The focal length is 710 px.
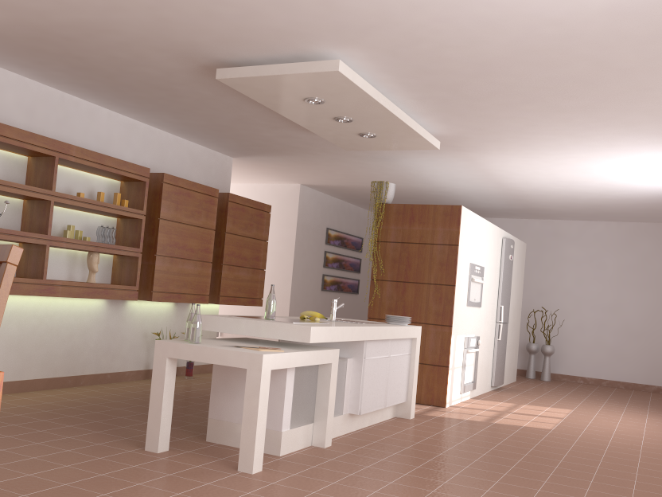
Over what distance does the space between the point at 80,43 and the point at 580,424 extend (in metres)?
5.32

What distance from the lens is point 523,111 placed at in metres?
5.36

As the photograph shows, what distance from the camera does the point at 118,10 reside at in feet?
13.2

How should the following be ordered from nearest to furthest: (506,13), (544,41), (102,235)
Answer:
(506,13) < (544,41) < (102,235)

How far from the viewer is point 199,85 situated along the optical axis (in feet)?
17.7

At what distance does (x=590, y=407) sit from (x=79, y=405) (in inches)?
218

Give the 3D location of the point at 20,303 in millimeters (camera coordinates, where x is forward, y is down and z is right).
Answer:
(5603, 442, -2485)

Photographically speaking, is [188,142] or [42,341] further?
[188,142]

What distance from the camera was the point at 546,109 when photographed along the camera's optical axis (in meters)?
5.25

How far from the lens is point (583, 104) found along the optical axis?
5.06 m

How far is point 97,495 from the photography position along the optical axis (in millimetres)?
3164

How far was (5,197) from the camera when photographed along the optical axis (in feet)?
17.6

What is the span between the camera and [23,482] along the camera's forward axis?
10.7 ft

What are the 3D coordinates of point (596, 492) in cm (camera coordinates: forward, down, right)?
(404, 140, 153)

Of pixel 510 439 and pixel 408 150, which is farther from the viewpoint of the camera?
pixel 408 150

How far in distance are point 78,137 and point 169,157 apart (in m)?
1.24

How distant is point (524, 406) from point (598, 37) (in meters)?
4.67

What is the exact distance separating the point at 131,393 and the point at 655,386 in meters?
7.80

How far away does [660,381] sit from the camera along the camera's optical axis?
1033 cm

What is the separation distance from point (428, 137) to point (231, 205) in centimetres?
255

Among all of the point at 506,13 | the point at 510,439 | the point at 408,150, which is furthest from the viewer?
the point at 408,150

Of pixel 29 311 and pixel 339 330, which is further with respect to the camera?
pixel 29 311

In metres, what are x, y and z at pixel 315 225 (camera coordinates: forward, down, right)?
(10.26, -0.33, -0.23)
